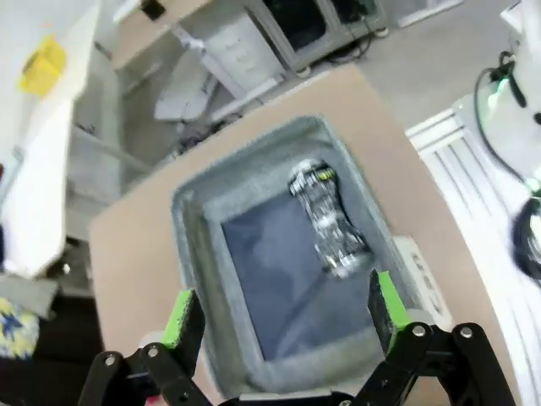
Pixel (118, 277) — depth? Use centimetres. It's about 49.5 centimetres away.
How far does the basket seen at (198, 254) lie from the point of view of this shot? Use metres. 0.375 metres.
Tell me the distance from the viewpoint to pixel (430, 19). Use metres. 1.223 metres or so.
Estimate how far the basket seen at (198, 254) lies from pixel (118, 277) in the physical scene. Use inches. The distance is about 8.9 inches.
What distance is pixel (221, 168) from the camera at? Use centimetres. Close to 37.5 centimetres.
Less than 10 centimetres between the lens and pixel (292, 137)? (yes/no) No
